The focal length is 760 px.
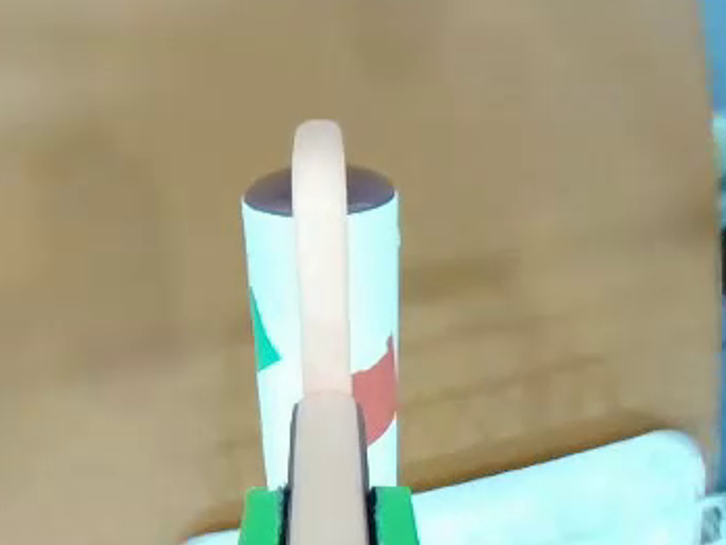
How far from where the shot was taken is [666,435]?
412 mm

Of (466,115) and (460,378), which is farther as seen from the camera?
(460,378)

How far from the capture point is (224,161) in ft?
1.123

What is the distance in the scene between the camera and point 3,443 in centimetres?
38.1

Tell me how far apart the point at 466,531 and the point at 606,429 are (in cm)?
10.1

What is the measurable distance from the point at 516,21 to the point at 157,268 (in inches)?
8.08

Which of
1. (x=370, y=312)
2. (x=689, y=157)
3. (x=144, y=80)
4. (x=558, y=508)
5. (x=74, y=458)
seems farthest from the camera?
(x=558, y=508)

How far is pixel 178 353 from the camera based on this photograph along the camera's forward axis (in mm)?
372

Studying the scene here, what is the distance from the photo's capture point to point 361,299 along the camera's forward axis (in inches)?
6.75

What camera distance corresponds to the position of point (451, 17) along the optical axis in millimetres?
329

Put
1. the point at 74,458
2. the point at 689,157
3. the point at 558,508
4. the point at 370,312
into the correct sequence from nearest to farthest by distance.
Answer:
the point at 370,312 < the point at 689,157 < the point at 74,458 < the point at 558,508

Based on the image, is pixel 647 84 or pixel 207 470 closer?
pixel 647 84

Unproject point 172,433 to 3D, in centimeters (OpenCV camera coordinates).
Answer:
(-10.1, 8.5, 38.8)

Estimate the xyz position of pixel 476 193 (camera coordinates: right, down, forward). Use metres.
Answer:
(0.054, -0.038, 0.358)

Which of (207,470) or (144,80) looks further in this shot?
(207,470)

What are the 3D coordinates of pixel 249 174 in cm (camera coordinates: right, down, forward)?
(-5.2, -4.6, 34.5)

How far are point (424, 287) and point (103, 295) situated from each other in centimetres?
15.9

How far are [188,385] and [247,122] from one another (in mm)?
138

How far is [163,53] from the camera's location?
0.323 meters

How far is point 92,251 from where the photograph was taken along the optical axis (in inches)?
13.79

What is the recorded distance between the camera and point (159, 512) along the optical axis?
404 mm

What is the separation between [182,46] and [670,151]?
0.788ft

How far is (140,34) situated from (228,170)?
0.245 ft
